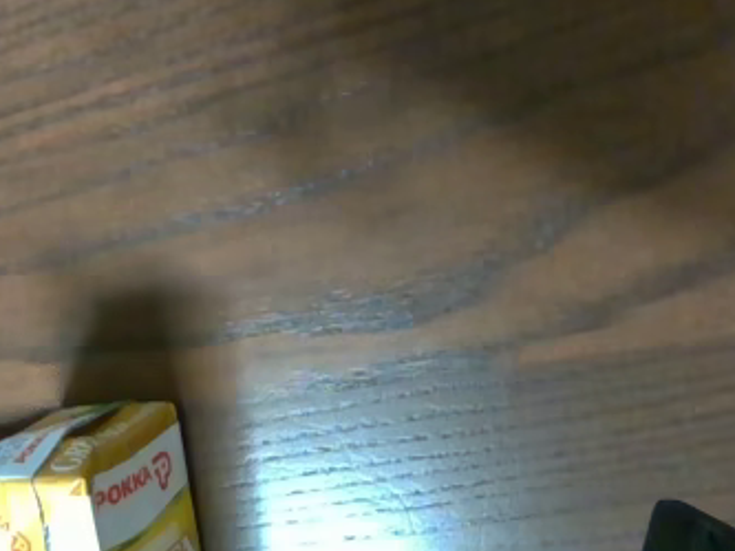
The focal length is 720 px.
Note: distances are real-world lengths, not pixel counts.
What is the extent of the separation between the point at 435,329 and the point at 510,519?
5.0 cm

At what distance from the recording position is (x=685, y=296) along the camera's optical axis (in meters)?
0.168

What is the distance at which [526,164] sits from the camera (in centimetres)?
16.9

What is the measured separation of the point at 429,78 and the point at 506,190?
0.031 m

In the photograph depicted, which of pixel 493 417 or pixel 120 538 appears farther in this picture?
pixel 493 417

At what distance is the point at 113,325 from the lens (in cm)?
18.4

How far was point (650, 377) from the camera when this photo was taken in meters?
0.170

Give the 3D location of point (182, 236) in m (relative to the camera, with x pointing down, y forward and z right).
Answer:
(-0.010, 0.180, -0.048)

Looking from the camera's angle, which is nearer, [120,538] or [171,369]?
[120,538]

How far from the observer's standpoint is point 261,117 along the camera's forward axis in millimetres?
175

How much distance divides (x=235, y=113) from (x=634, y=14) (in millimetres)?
90

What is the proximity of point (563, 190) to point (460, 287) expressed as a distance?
0.102ft

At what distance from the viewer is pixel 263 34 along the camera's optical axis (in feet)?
0.566

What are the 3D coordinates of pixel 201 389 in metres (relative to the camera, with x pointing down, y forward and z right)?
(0.030, 0.183, -0.044)

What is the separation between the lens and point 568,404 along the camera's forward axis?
17.3 centimetres

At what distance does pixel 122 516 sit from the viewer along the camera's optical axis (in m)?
0.143

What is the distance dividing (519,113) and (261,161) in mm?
60

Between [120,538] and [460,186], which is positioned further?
[460,186]

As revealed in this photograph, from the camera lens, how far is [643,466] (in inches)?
6.79

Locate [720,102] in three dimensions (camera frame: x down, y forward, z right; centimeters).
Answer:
(-3.6, 16.4, 7.3)

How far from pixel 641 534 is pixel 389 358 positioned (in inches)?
2.80
